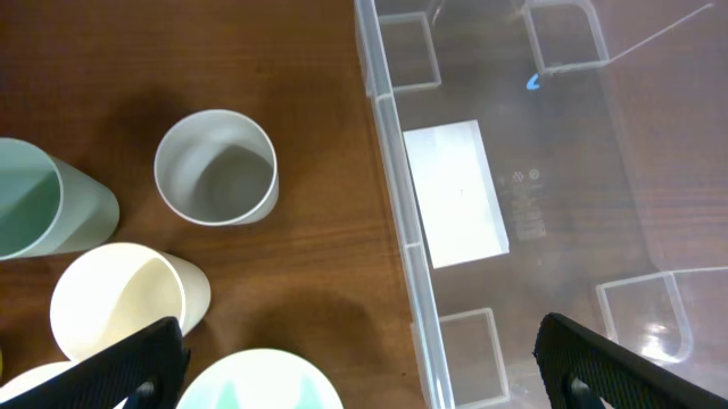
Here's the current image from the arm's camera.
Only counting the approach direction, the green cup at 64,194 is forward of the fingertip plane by 136 millimetres.
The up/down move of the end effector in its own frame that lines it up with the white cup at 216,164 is 32 millimetres down.
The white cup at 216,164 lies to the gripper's left.
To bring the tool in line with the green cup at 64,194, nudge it left.
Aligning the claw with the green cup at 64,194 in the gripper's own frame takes 187 millimetres left and 22 millimetres down.
